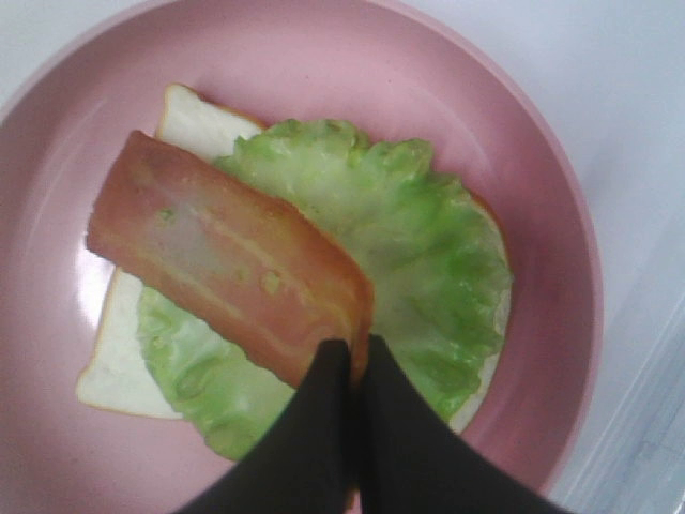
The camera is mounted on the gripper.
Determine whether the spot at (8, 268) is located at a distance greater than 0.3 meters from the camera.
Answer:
no
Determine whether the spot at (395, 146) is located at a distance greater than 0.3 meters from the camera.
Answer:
no
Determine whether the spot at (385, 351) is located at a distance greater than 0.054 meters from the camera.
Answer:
yes
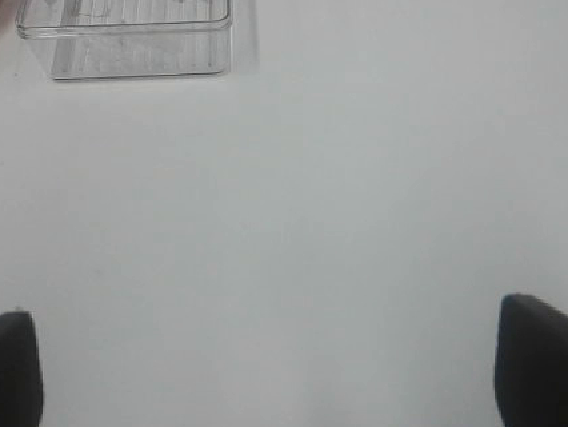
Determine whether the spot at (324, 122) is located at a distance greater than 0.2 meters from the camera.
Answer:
yes
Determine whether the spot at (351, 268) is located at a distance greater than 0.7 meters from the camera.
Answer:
no
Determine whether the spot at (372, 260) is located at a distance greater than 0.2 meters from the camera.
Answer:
yes
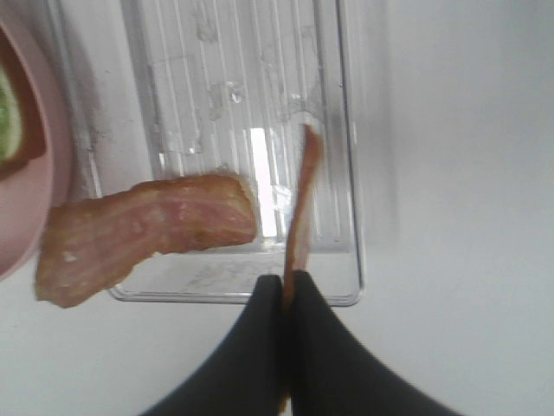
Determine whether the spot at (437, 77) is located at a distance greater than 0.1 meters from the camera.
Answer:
yes
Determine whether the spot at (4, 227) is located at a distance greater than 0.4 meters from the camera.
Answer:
no
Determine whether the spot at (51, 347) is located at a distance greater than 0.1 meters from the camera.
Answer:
yes
